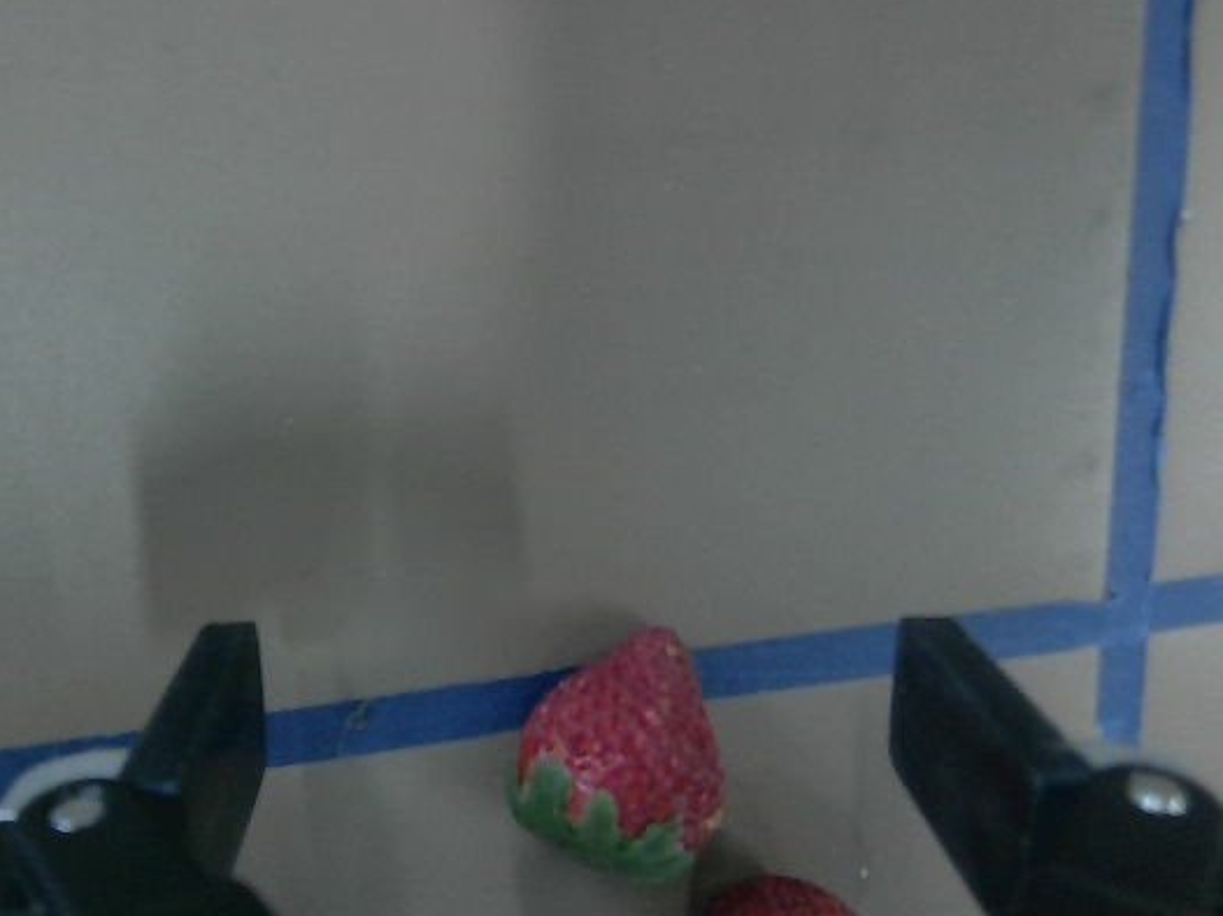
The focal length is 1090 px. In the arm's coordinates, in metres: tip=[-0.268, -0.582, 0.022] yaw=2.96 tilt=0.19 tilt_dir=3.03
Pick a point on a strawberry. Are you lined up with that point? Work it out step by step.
Strawberry: pixel (614, 779)
Where the gripper would land: (550, 610)
Error right in the picture ≈ 0.004 m
Error up in the picture ≈ -0.015 m
Picture right, in the arm's axes = (cos(yaw), sin(yaw)) = (cos(2.96), sin(2.96)) = (-0.984, 0.181)
Picture up, in the arm's axes = (-sin(yaw), cos(yaw)) = (-0.181, -0.984)
Move = error right · picture right + error up · picture up = 0.004 · (-0.984, 0.181) + (-0.015) · (-0.181, -0.984) = (-0.001, 0.015) m
New position = tip + move = (-0.268, -0.582) + (-0.001, 0.015) = (-0.269, -0.567) m
Length of the move = √((-0.001)² + 0.015²) = 0.015 m
Lined up (within 0.02 m)? 0.015 < 0.02, so yes
